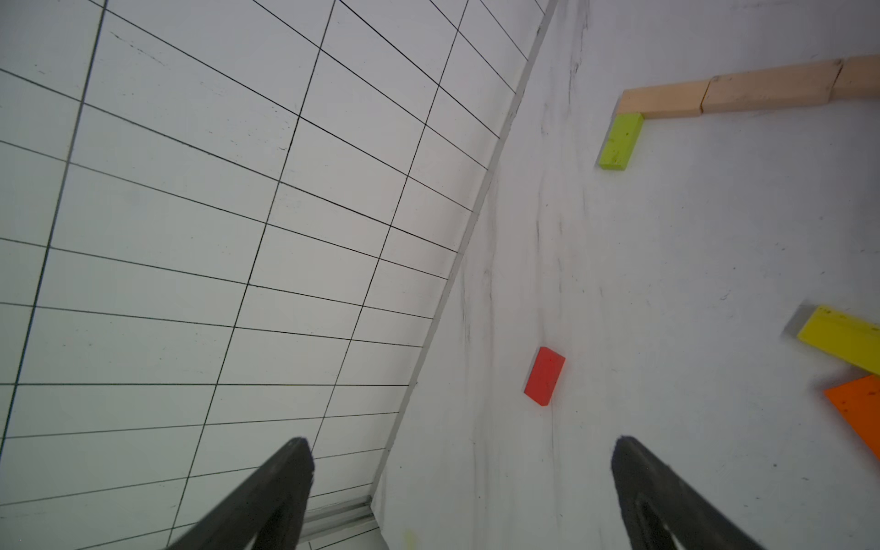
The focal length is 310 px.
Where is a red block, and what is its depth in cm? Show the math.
Position in the image: (544, 377)
Endpoints: (534, 401), (553, 350)
Size in pixels = √((553 - 534)² + (401 - 350)²) = 54 px
Actual size ≈ 6.2 cm
Distance = focal length · actual size / size in pixels = 310 · 6.2 / 54 = 35.6 cm
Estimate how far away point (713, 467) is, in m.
0.26
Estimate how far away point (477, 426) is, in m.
0.44
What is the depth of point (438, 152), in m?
0.49
